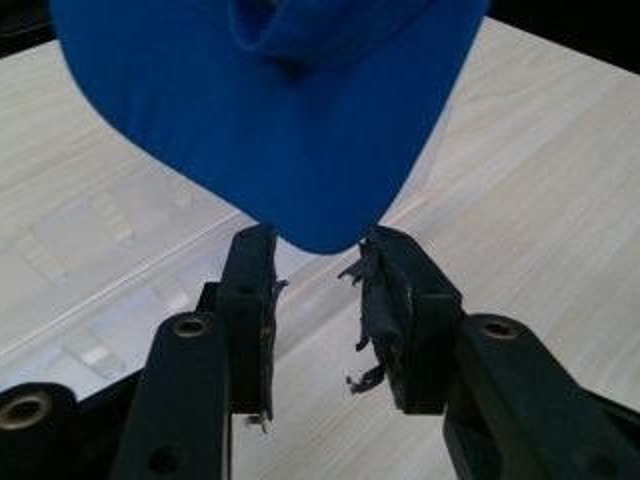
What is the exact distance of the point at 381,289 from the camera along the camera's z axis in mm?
96

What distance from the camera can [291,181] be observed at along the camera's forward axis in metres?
0.165

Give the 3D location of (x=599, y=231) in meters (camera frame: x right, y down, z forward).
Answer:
(0.177, -0.006, 0.290)

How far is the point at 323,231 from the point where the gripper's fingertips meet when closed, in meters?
0.051

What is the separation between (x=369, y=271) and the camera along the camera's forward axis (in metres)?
0.106

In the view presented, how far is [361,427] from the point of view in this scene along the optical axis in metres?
0.207

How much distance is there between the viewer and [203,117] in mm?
173

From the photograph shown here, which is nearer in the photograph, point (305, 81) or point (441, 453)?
point (305, 81)

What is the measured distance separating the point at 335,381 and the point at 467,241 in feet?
0.408

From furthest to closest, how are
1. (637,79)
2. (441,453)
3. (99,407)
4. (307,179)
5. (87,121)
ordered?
1. (637,79)
2. (87,121)
3. (441,453)
4. (307,179)
5. (99,407)

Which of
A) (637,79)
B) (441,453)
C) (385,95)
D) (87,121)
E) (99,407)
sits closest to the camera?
(99,407)

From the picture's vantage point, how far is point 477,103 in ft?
1.217

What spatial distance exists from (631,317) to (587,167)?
12.3cm

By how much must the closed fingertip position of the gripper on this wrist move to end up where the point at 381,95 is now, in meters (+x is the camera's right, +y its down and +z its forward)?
(0.018, -0.050, 0.015)

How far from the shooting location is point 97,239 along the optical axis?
21.2 cm

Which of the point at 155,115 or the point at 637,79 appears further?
the point at 637,79

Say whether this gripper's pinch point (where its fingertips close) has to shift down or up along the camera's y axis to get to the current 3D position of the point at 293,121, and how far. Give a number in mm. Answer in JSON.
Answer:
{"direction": "up", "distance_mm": 50}

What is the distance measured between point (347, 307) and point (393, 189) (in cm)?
11.9

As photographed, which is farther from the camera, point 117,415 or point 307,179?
point 307,179

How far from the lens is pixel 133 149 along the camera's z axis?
320mm

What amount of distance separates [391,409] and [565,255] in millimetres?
150

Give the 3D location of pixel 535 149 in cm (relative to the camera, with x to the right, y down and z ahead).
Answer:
(16.0, -6.8, 33.8)

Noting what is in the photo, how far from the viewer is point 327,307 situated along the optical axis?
0.245m

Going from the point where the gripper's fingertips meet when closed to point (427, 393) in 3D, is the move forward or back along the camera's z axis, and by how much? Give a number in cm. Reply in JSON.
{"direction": "back", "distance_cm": 3.1}

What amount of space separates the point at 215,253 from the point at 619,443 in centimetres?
23.1

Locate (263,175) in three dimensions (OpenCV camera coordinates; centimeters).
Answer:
(-2.3, -2.6, 17.3)

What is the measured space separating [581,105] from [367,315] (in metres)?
0.372
